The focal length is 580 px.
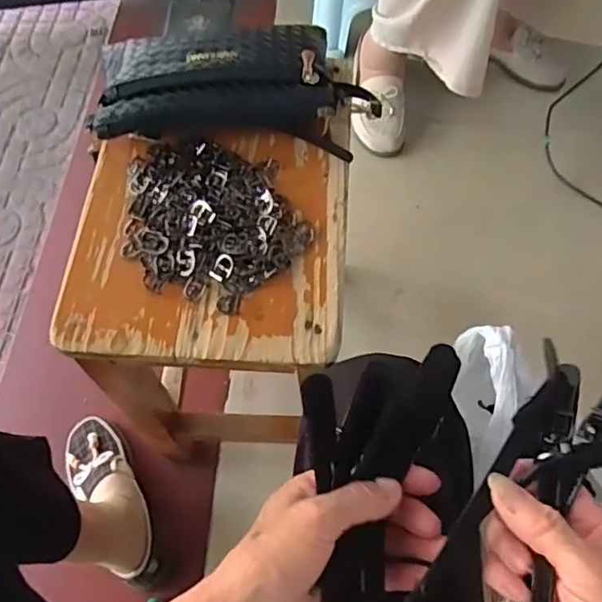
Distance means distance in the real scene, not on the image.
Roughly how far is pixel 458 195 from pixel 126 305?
70.4cm

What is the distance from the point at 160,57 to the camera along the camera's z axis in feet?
1.676

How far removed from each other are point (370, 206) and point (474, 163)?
222 millimetres

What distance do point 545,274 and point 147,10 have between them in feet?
3.166

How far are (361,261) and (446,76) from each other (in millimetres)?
295

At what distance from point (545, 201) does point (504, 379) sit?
682mm

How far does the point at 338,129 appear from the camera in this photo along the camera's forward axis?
0.538 metres

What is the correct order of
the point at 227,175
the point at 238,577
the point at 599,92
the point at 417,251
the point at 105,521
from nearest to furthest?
the point at 238,577 → the point at 227,175 → the point at 105,521 → the point at 417,251 → the point at 599,92

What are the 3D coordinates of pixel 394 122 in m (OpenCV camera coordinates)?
(0.162, -0.309, 1.015)

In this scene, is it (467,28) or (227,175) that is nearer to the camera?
(227,175)

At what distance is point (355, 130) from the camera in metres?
1.013

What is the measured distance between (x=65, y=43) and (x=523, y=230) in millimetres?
1000

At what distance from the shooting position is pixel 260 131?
0.542 metres

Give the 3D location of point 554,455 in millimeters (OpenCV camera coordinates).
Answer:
(132, 81, 302)

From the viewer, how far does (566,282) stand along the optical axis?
95.7 cm

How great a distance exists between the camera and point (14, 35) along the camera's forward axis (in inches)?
49.40

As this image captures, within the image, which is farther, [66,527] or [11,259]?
[11,259]

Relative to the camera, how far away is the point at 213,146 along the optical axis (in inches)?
20.68

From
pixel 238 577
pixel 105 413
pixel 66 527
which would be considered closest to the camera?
pixel 238 577

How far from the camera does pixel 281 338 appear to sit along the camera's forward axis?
0.446 metres

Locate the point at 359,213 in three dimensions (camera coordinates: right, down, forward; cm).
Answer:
(9.4, -14.0, 93.7)

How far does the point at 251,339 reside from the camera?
0.446 meters

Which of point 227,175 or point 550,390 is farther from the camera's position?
point 227,175
